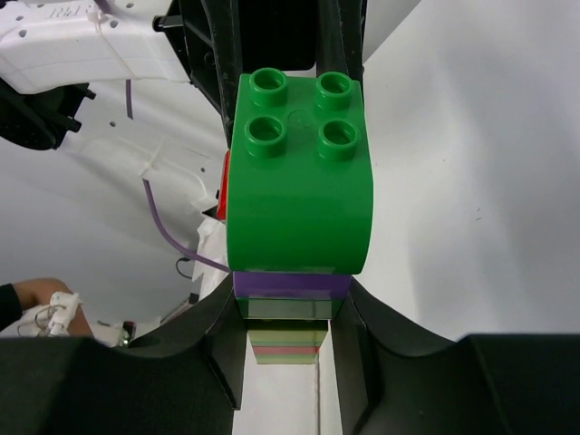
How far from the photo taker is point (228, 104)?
114 mm

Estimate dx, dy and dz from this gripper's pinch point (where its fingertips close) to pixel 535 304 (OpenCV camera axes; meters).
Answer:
(0.180, 0.040, 0.113)

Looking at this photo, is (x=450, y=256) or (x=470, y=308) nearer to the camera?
(x=470, y=308)

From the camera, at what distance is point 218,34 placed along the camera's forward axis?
0.113 metres

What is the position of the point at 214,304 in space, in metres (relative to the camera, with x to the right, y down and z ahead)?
(-0.023, 0.023, 0.100)

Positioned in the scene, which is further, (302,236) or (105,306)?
(105,306)

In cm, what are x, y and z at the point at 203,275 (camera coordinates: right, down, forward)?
(-25.6, 14.6, 97.8)

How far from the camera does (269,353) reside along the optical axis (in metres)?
0.158

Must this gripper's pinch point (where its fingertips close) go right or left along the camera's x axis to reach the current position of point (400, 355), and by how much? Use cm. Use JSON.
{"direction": "right", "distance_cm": 1.8}

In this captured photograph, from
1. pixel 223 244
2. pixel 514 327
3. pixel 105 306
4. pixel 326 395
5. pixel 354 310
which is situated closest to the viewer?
pixel 354 310

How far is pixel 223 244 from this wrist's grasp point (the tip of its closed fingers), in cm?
78.7

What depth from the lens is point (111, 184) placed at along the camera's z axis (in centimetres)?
115.3

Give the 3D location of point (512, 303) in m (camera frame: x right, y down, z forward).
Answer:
(0.169, 0.064, 0.276)

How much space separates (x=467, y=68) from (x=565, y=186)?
196 millimetres

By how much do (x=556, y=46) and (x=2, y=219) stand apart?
162.3 centimetres

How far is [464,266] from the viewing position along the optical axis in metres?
0.322

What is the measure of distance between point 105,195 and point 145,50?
3.488 feet

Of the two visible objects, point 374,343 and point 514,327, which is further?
point 514,327

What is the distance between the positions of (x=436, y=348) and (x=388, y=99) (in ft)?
1.657

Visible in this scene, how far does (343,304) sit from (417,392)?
5.3 centimetres

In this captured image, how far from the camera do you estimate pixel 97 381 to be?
37 millimetres

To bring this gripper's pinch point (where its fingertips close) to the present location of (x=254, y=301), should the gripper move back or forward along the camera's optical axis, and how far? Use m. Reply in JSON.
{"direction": "back", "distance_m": 0.044}

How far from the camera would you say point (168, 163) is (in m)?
0.461

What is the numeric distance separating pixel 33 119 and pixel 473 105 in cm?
45.1

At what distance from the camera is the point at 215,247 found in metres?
0.955

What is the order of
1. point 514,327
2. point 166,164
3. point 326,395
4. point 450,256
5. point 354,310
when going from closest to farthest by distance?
point 354,310 < point 514,327 < point 450,256 < point 326,395 < point 166,164

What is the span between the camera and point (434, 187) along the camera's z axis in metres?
0.383
